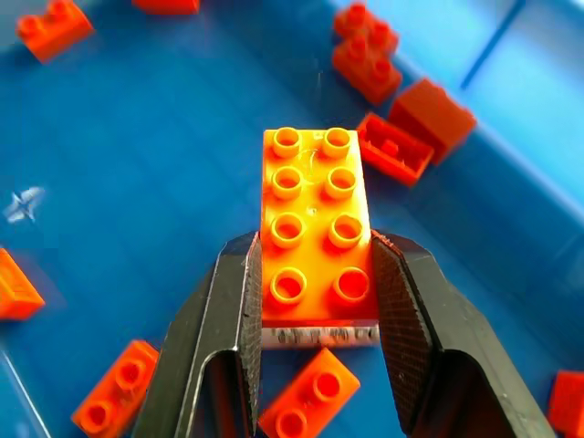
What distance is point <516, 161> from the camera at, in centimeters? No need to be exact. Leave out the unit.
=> 15
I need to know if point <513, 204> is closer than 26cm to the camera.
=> Yes.
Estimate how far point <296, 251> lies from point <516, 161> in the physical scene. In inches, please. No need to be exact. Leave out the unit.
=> 4
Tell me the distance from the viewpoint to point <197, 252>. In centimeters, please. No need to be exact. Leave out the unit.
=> 14
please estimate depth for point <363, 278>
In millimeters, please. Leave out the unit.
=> 94
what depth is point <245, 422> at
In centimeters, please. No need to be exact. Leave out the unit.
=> 7
